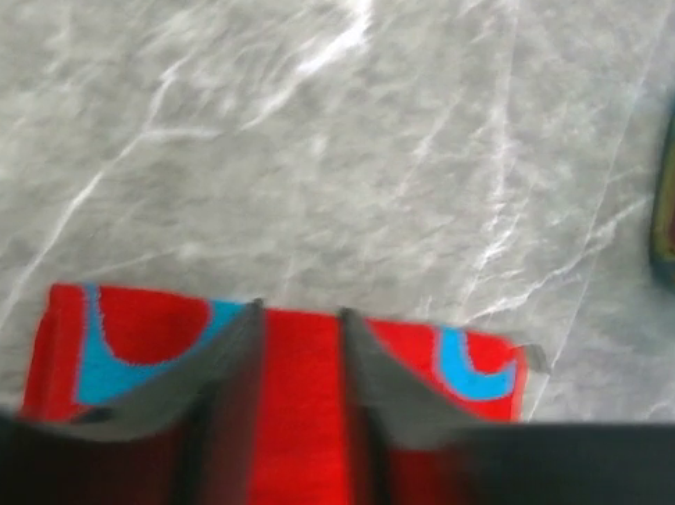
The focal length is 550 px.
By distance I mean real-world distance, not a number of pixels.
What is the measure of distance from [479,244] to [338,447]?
0.457 feet

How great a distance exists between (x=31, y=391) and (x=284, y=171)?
124mm

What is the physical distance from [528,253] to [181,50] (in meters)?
0.24

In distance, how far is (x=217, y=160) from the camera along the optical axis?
209 millimetres

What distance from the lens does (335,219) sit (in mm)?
246

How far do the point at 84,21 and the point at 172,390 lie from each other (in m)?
0.15

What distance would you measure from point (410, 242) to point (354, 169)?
0.05 meters

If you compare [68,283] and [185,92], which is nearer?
[68,283]

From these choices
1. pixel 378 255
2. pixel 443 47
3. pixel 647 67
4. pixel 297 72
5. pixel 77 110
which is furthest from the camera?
pixel 647 67

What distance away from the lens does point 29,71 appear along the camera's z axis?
168 mm

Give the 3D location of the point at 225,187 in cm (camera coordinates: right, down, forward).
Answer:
(-4.4, -2.5, 21.2)

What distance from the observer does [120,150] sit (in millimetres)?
186

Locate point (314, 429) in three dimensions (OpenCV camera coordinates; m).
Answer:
(-0.010, 0.078, 0.238)

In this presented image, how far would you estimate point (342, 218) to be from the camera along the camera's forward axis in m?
0.25

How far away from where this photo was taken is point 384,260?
0.873 ft

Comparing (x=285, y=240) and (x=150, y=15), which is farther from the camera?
(x=285, y=240)

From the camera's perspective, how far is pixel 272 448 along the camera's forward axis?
226 mm

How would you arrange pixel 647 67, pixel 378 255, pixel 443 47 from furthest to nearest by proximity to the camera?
pixel 647 67 > pixel 443 47 > pixel 378 255

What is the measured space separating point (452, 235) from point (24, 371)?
0.692 feet

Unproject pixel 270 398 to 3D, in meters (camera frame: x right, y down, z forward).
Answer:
(-0.028, 0.061, 0.224)

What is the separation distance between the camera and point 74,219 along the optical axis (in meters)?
0.18

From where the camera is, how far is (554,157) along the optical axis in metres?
0.36
